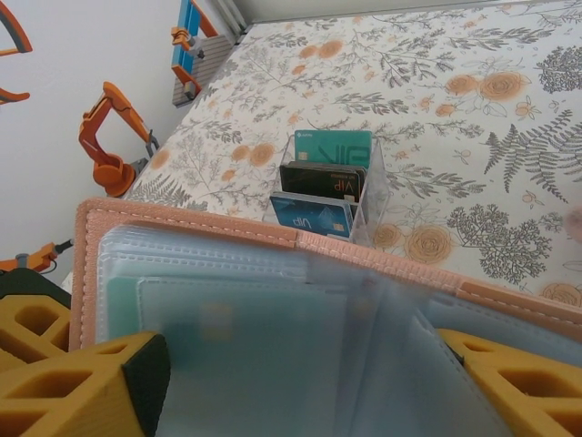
If the picture were reflected across its vertical centre line, is the teal credit card @ (x=346, y=147) then to the right or left of the tan leather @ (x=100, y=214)?
[1] left
[2] right

1

To put a marker next to the tan leather on the side nearest the teal credit card @ (x=346, y=147), should it go on the left or right of the tan leather in the photo?
[1] right
[2] left

1

Using top-left origin pixel coordinates, which of the tan leather or the teal credit card @ (x=346, y=147) has the minimum vertical coordinate?
[1] the tan leather
[2] the teal credit card

2

If this photo were turned upside down, which would then appear higher in it: the teal credit card @ (x=346, y=147) or the tan leather?
[1] the tan leather
[2] the teal credit card

1

Switching sharp focus from the tan leather to the teal credit card @ (x=346, y=147), should the focus distance move nearer or farther?
[1] nearer
[2] farther

2

